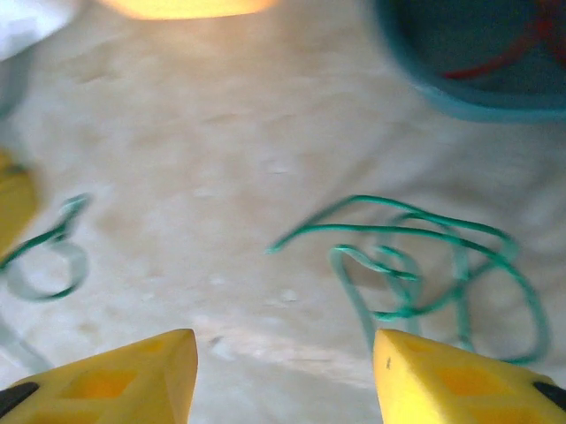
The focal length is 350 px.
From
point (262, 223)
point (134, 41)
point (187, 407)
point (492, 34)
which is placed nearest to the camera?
point (187, 407)

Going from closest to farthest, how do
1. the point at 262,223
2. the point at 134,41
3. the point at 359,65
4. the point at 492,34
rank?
the point at 492,34 → the point at 359,65 → the point at 262,223 → the point at 134,41

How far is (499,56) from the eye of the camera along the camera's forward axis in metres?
0.15

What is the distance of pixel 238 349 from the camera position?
208 mm

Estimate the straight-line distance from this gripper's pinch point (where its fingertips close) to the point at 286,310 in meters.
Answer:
0.10

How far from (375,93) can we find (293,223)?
0.08m

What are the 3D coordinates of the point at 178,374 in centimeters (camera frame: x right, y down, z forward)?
(-2.4, 3.6, 7.8)

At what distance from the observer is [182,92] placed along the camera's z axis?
0.719 ft

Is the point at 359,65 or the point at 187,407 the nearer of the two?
the point at 187,407

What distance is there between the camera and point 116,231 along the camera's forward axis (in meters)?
0.24

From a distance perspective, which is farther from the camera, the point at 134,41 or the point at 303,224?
the point at 134,41

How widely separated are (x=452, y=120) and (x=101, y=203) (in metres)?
0.23

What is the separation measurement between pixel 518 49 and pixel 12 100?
13.53 inches

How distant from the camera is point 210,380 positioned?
0.21m

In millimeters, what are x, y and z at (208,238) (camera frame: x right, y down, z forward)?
(-46, 14, 214)

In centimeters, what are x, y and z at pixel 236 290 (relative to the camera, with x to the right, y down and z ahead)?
(-2.8, 4.4, 20.8)

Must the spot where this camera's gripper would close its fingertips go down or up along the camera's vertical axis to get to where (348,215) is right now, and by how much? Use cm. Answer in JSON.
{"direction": "up", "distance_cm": 3.5}

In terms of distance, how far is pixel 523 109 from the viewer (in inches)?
3.96

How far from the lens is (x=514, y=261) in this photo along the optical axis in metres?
0.16

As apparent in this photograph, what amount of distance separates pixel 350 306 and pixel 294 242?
0.151ft

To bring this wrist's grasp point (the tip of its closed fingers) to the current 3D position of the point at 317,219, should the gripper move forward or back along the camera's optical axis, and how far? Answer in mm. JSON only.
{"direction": "forward", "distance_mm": 97}

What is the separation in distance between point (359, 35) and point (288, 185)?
0.286 feet

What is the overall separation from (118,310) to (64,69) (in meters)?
0.18

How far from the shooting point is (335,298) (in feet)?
0.61

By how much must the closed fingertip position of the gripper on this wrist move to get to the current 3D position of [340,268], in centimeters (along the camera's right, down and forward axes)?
(3.0, -0.7, 9.3)

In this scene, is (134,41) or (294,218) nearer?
(294,218)

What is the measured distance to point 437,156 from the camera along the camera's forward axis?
169mm
